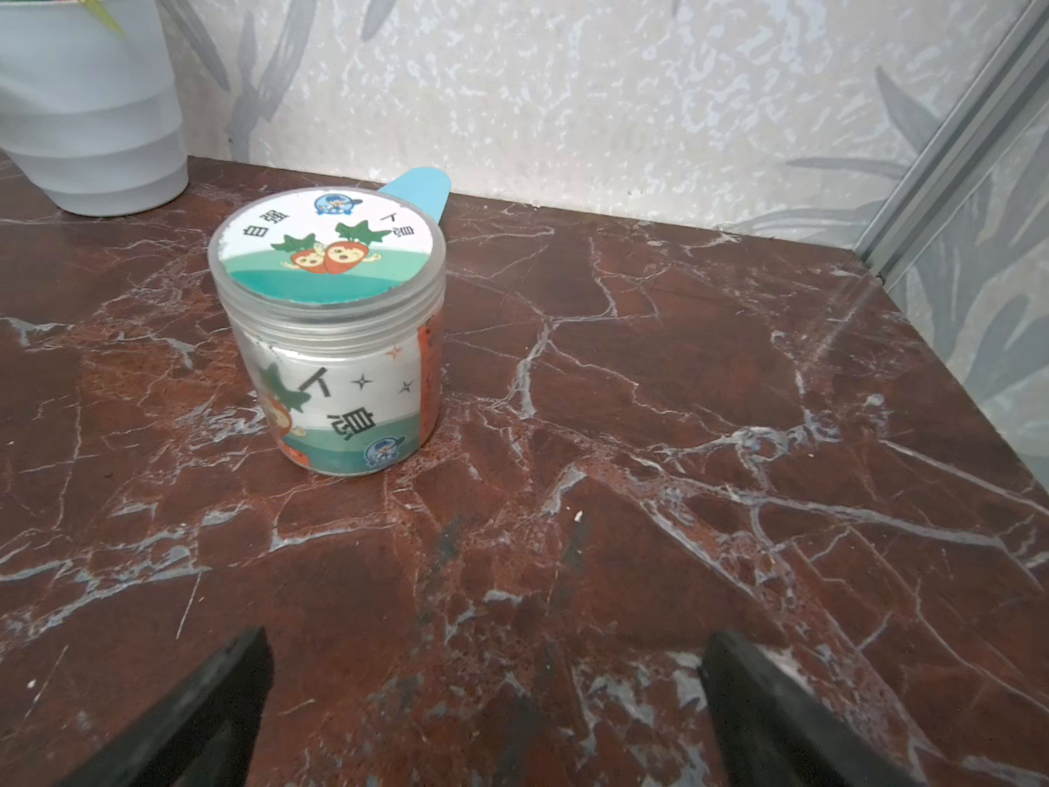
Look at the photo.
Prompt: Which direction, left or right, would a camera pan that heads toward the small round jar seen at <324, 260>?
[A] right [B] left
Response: [B]

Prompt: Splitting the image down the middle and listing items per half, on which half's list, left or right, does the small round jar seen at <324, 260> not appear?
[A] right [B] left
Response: [A]

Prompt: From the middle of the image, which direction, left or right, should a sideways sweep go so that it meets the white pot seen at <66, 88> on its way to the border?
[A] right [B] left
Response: [B]

